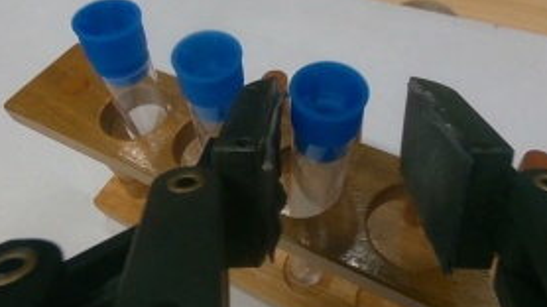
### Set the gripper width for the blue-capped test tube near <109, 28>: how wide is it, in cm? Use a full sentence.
To grasp the blue-capped test tube near <109, 28>, the gripper must open about 1.4 cm.

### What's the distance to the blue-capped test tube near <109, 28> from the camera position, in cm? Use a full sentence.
From where the picture was taken, the blue-capped test tube near <109, 28> is about 10.8 cm away.

